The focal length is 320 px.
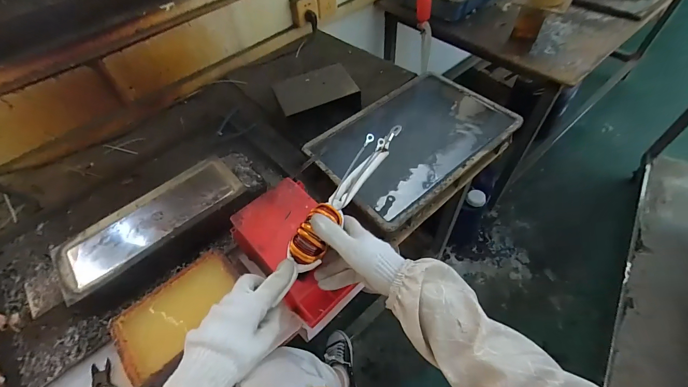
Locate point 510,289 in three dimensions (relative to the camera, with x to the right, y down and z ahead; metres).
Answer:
(0.739, 0.428, 1.418)

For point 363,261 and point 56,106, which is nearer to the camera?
point 363,261

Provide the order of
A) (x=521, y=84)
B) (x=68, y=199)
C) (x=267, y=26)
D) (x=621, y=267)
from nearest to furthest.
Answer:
(x=68, y=199)
(x=267, y=26)
(x=621, y=267)
(x=521, y=84)

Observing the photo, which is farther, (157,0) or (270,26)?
(270,26)

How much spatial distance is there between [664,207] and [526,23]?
4.225ft

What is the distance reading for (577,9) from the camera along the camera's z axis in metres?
1.263

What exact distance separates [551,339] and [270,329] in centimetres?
139.9

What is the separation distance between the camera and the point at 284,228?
1.798ft

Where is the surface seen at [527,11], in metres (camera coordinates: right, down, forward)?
(0.594, -0.590, 1.030)

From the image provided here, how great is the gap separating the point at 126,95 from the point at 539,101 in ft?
4.382

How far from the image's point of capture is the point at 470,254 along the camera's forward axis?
152.9 centimetres

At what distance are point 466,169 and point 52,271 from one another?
0.817m

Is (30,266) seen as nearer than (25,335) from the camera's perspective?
No

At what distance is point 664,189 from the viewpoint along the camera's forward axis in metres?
1.671

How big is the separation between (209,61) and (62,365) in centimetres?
87.1

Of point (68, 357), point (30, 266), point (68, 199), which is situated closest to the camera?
point (68, 357)

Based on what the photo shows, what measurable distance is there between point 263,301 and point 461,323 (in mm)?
221

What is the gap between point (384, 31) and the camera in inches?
57.39

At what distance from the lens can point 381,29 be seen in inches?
56.89

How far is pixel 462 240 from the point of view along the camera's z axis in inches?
60.31

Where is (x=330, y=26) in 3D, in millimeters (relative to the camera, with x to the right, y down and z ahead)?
(-52, -659, 1252)

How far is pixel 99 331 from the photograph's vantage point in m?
0.580

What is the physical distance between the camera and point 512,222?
5.112 feet
